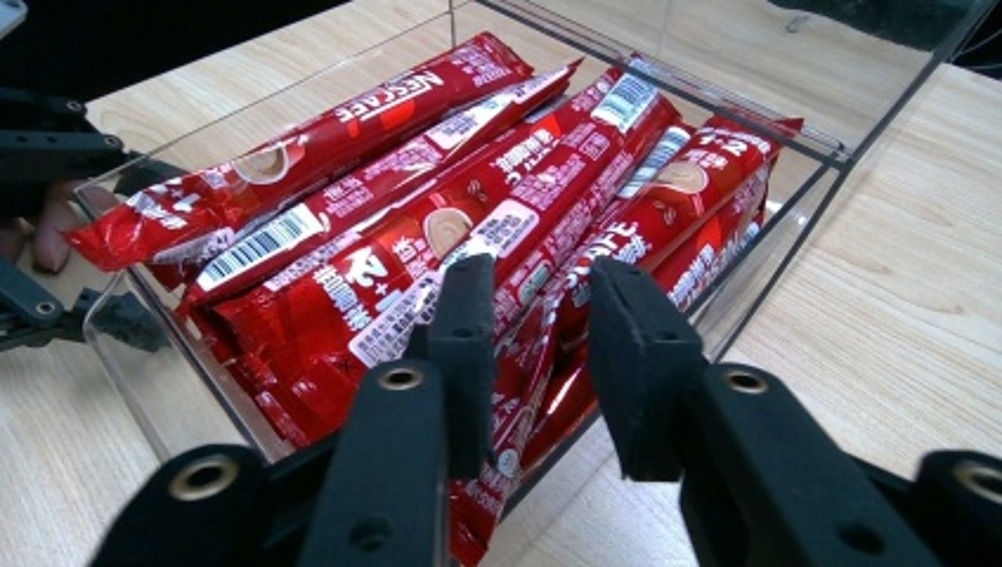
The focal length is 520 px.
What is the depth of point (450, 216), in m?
0.13
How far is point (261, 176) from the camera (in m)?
0.14
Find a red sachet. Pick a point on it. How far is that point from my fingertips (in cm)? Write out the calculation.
Where the fingertips would meet: at (540, 313), depth ≈ 11.2 cm
Red sachet: at (178, 220), depth ≈ 12.8 cm
Ahead = object depth - fingertip depth = 12.8 - 11.2 = 1.6 cm
Right of the fingertips ≈ -8.9 cm
Down from the fingertips ≈ -2.2 cm
Distance = √(ahead² + right² + down²) = √(1.6² + (-8.9)² + (-2.2)²) = 9.3 cm
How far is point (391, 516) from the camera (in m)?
0.05
